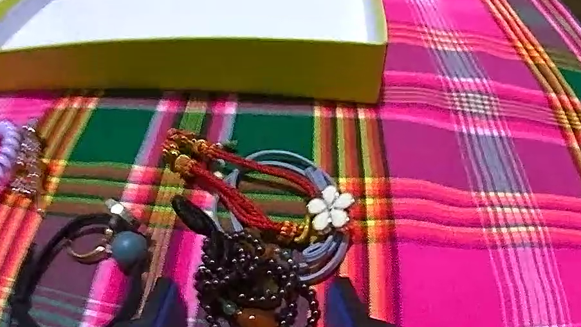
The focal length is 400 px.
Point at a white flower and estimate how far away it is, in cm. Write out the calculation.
Location: (329, 212)
Edge pixels: (313, 226), (349, 193)
Span in pixels = sqrt((349 - 313)^2 + (226 - 193)^2) = 49 px
True span: about 1.7 cm
Depth = focal length * true span / span in pixels = 400 * 1.7 / 49 = 13.9 cm
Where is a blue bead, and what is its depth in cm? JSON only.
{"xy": [129, 246], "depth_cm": 13.1}
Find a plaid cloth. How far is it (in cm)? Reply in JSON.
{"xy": [525, 229], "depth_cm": 13.3}
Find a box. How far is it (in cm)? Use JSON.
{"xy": [250, 17], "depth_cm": 24.0}
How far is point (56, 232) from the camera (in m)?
0.15
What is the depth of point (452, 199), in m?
0.14
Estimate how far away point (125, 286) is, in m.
0.13
